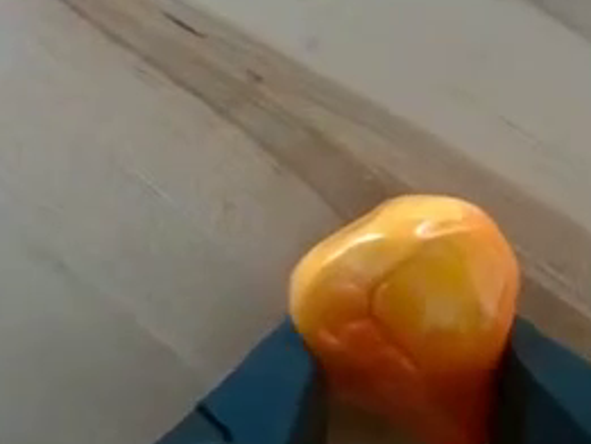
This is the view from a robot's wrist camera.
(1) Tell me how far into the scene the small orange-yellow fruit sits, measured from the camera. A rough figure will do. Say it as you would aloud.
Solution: Ninety millimetres
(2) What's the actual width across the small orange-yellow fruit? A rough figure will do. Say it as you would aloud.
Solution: Twenty-eight millimetres
